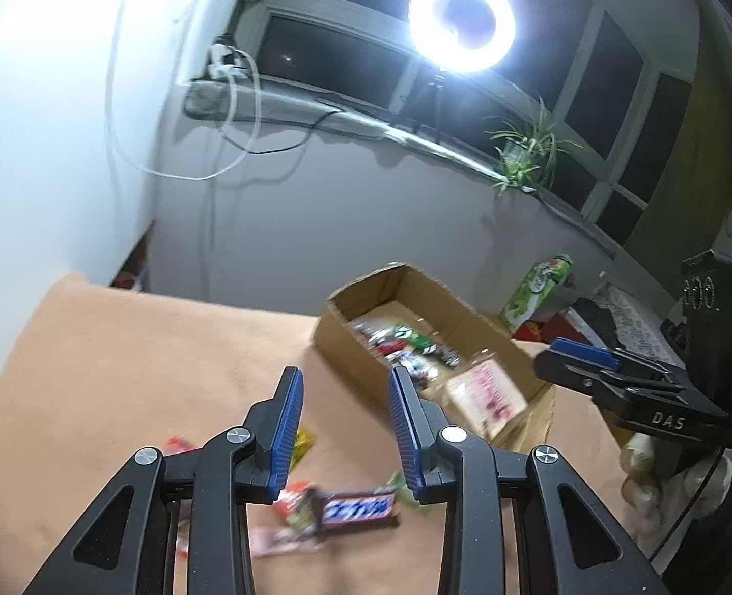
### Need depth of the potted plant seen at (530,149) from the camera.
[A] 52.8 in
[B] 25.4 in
[B] 25.4 in

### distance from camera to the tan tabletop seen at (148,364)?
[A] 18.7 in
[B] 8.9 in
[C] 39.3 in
[B] 8.9 in

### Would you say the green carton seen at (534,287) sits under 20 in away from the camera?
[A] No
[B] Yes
[A] No

